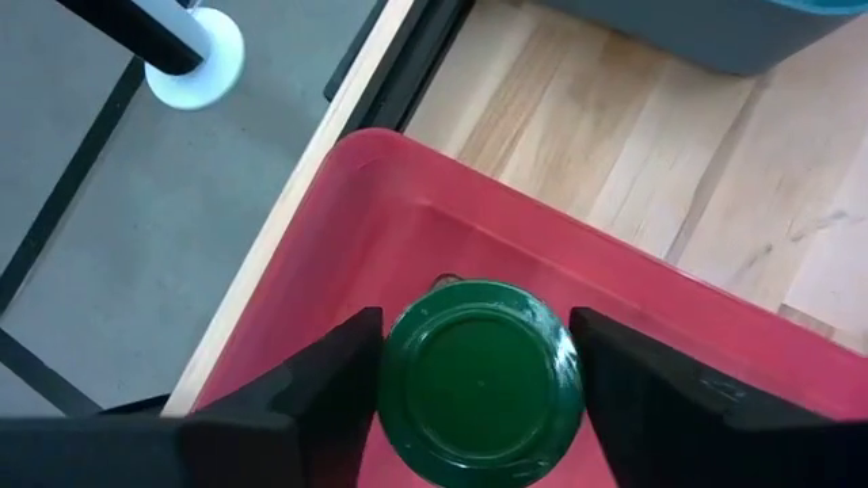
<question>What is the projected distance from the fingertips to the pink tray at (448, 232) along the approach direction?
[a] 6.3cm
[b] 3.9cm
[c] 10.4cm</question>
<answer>[c]</answer>
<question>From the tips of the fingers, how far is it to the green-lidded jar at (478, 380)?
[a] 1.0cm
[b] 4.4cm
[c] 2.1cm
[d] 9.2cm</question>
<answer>[c]</answer>
